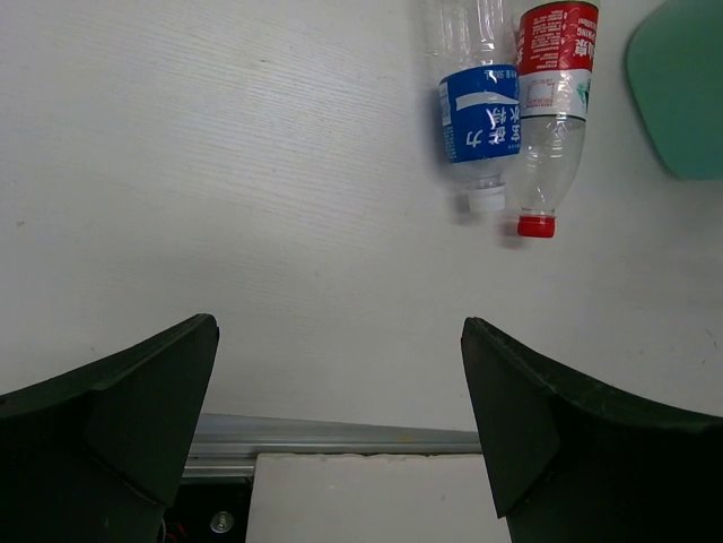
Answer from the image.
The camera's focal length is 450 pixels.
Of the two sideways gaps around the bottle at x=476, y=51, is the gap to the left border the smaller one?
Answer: no
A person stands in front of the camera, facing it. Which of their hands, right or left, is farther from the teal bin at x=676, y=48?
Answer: right
